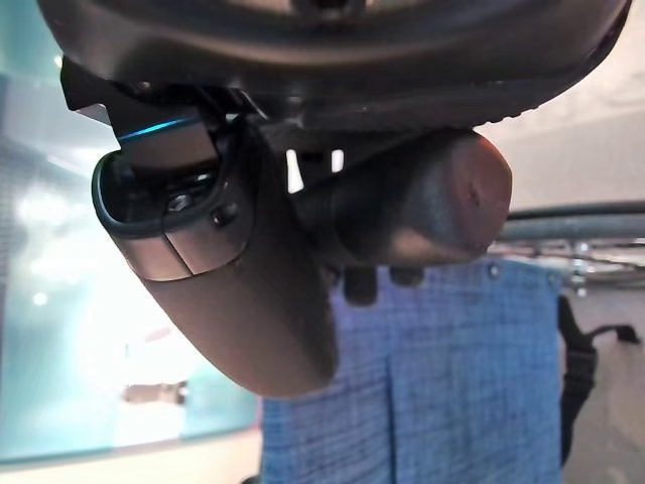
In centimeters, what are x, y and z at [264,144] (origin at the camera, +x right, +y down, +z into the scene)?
(-1.3, -2.4, 6.9)

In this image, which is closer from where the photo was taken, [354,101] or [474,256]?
[354,101]

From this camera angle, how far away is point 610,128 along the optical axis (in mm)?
573

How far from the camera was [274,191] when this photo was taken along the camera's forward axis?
0.07m

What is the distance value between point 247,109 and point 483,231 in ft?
0.21

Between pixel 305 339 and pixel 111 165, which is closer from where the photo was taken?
pixel 111 165

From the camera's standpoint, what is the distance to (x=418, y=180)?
75mm

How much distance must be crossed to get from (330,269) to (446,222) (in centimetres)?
5.3

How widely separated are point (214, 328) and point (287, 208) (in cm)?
3.5

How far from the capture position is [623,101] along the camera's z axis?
0.55 metres

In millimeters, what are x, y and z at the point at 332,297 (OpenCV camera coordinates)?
(8, 37, 238)

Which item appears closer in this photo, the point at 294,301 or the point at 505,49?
the point at 505,49

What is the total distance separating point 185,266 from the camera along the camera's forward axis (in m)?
0.06

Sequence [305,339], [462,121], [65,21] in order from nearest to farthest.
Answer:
[65,21] < [462,121] < [305,339]

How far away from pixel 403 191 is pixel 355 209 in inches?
0.58

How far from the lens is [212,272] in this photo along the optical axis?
6.4 centimetres

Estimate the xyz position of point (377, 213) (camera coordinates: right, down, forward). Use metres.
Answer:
(0.015, -0.010, 0.081)

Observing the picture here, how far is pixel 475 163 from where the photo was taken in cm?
7.6

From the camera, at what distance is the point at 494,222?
8.1 cm

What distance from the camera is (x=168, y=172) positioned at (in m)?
0.06

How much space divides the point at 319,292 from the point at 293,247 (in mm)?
19

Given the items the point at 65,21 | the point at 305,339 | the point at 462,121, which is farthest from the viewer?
the point at 305,339

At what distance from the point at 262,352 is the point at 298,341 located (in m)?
0.01
